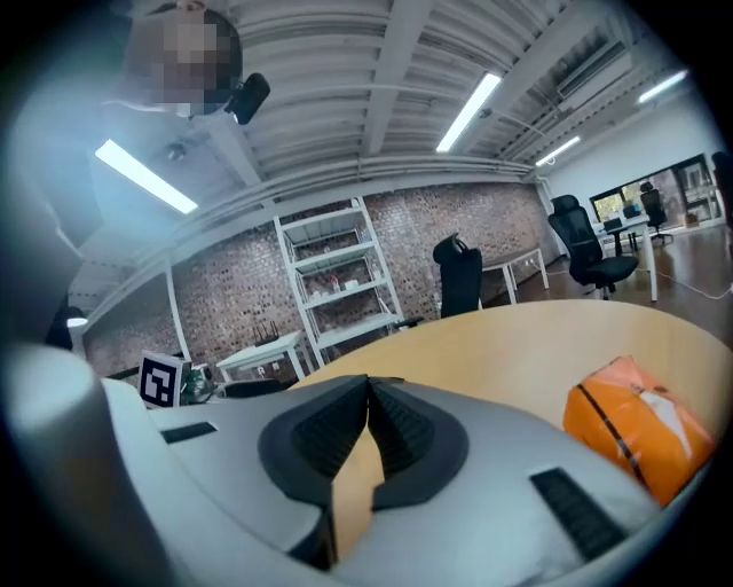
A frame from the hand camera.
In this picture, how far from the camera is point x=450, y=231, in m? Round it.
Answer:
2.71 m.
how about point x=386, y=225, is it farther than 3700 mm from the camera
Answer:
Nope.
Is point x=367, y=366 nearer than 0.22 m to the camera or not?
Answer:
Nope.
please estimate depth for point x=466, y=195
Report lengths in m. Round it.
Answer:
2.85 m.
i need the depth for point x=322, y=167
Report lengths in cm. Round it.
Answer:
186 cm.
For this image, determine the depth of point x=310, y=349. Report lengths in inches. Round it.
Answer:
87 in.
